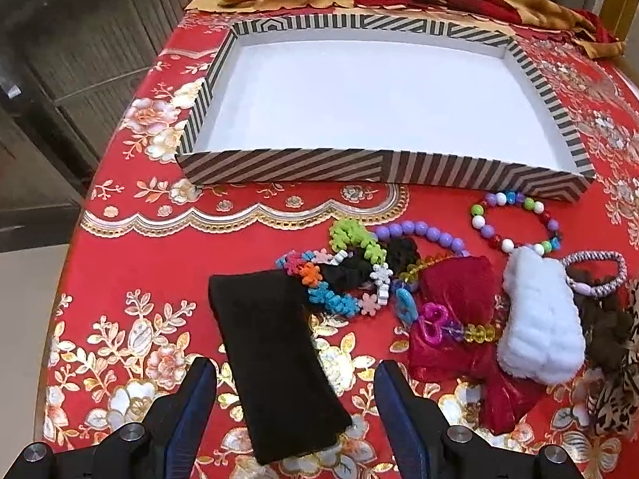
The striped tray at (287, 174) stays put; if you carried the white fluffy scrunchie at (539, 322) there, would you move it right or left across the image?
1) left
2) right
Answer:
1
Is the black headband at (281, 362) wider than 2.1 cm across?
1) No
2) Yes
Answer:
2
Pretend the robot grabs the black headband at (281, 362) and brings it to the crimson bow at (458, 311). Does the gripper carry it left or right in the frame?
1) left
2) right
Answer:
2
would the white fluffy scrunchie at (539, 322) travel farther from the camera or closer to it on its way to the striped tray at (287, 174)?
1) farther
2) closer
Answer:
1
